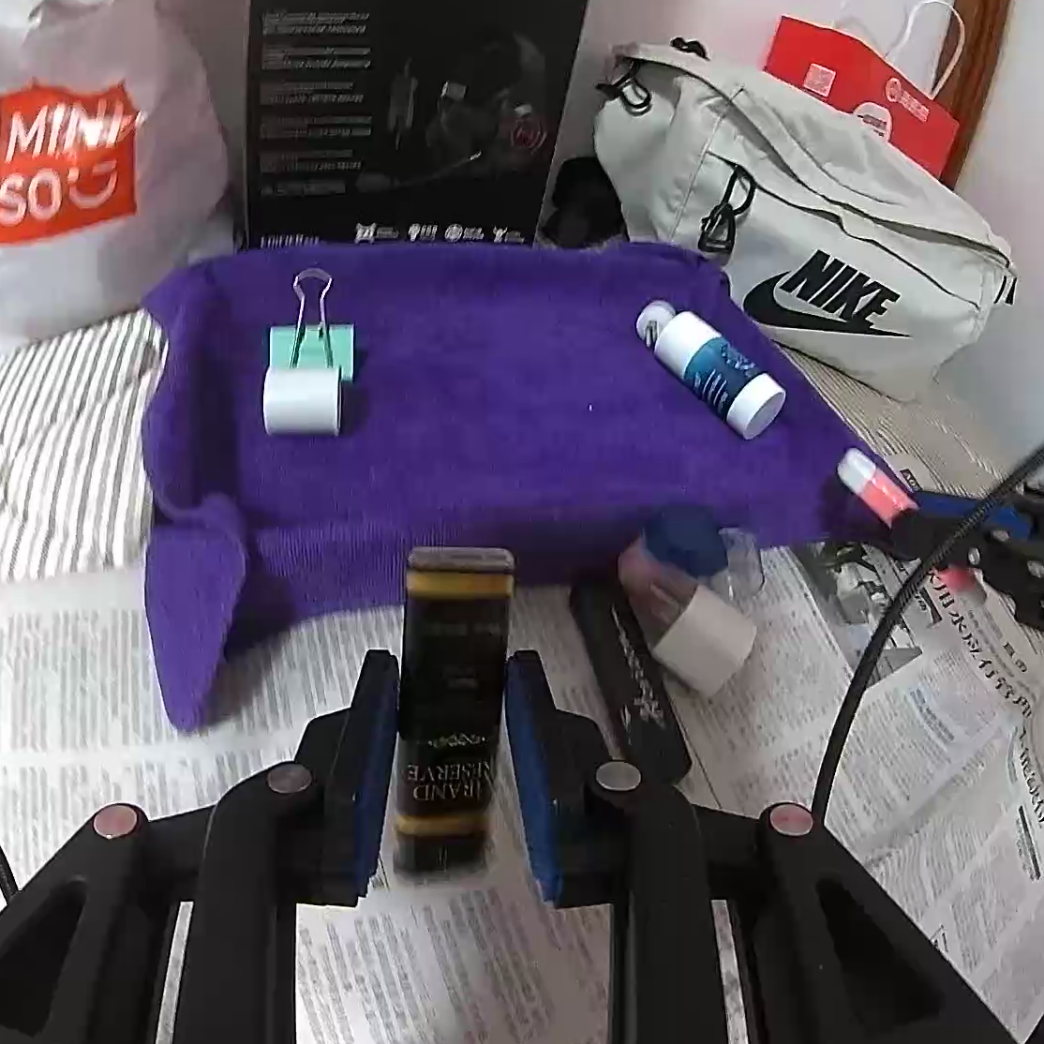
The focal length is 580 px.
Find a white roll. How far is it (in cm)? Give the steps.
Position in the image: (300, 401)
Opposite edges: (302, 369), (302, 434)
Apparent size = 434 - 369 = 65 px
True size: about 2.7 cm
Distance = focal length * true size / apparent size = 580 * 2.7 / 65 = 24.1 cm
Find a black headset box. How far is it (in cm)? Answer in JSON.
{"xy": [410, 67], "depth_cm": 26.5}
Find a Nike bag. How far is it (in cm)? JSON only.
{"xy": [862, 266], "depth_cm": 29.9}
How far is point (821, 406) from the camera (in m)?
0.269
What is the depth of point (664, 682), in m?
0.195
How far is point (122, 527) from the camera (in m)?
0.208
